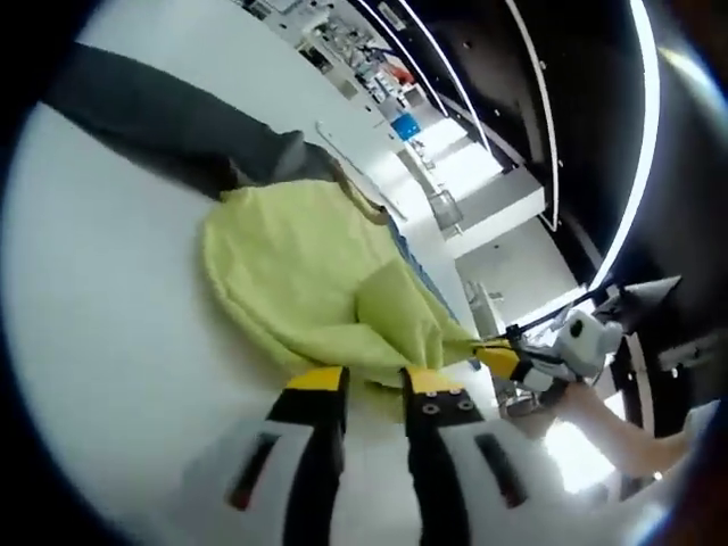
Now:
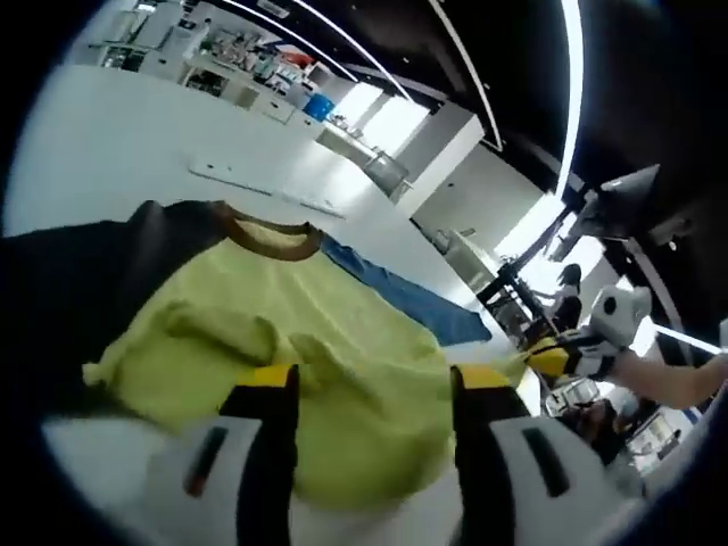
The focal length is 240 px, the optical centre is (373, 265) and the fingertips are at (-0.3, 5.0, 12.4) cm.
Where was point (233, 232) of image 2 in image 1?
[341, 182]
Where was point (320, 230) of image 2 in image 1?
[390, 215]
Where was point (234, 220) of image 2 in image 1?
[343, 175]
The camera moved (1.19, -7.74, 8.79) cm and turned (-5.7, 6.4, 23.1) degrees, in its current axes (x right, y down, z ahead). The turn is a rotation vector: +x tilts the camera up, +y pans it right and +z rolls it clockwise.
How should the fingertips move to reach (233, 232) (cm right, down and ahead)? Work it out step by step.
Match in image 1: (341, 182)
Lens distortion: significant, but it mostly cancels in the depth
Without the rotation = (341, 182) rotated by (5.7, -6.4, -23.1) degrees = (275, 178)
Shift in y = 178 - 232 = -54 px
Pixels from centre = 178 - 265 = -87 px
Depth = (focal length * move down - pixels from centre * move ahead) / shift = (240 * (-7.74) - (-87) * 8.79) / (-54) = (-1857.6 - (-764.73)) / (-54) = -1092.87 / (-54) = 20.2 cm
Right of the camera ≈ -13.5 cm
Down from the camera ≈ -3.2 cm
Offset = (right, down, depth) - fingertips = (-13.5, -3.2, 20.2) - (-0.3, 5.0, 12.4) = (-13.2, -8.2, 7.8) cm
Between the fingers? no
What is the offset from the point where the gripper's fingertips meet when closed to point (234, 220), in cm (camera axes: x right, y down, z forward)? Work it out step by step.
Match in image 1: (343, 175)
Lens distortion: significant, but it mostly cancels in the depth
Without the rotation = (343, 175) rotated by (5.7, -6.4, -23.1) degrees = (274, 170)
Shift in y = 170 - 220 = -50 px
Pixels from centre = 170 - 265 = -95 px
Depth = (focal length * move down - pixels from centre * move ahead) / shift = (240 * (-7.74) - (-95) * 8.79) / (-50) = (-1857.6 - (-835.05)) / (-50) = -1022.55 / (-50) = 20.5 cm
Right of the camera ≈ -13.7 cm
Down from the camera ≈ -4.5 cm
Offset = (right, down, depth) - fingertips = (-13.7, -4.5, 20.5) - (-0.3, 5.0, 12.4) = (-13.4, -9.5, 8.1) cm
Between the fingers? no
